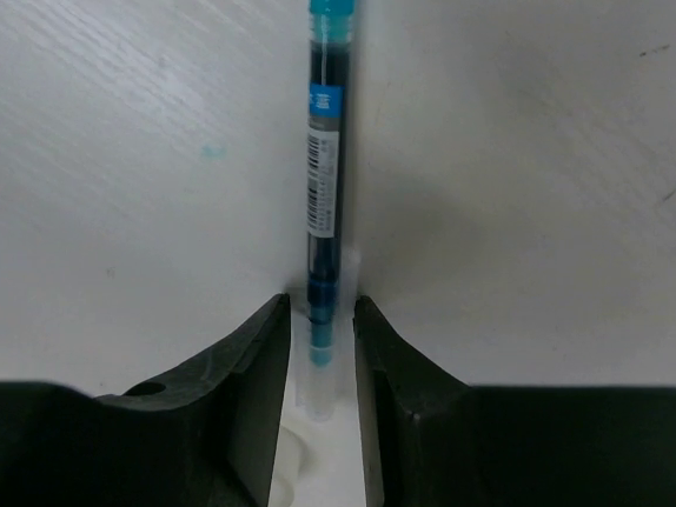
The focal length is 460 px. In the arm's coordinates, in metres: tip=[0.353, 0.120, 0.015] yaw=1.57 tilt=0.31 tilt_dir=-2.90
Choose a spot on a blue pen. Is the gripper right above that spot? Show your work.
Blue pen: pixel (326, 144)
Spot straight below the gripper: (320, 305)
Gap right in the image ≈ 0.004 m
Gap up in the image ≈ 0.057 m
Image right, in the arm's axes = (cos(yaw), sin(yaw)) = (cos(1.57), sin(1.57)) = (0.001, 1.000)
Image up, in the arm's axes = (-sin(yaw), cos(yaw)) = (-1.000, 0.001)
Move = gap right × image right + gap up × image up = 0.004 × (0.001, 1.000) + 0.057 × (-1.000, 0.001) = (-0.057, 0.004) m
Goal = tip + move = (0.353, 0.120) + (-0.057, 0.004) = (0.296, 0.124) m
Distance to move = √((-0.057)² + 0.004²) = 0.057 m
Lined up (within 0.02 m)? 0.057 ≥ 0.02, so no
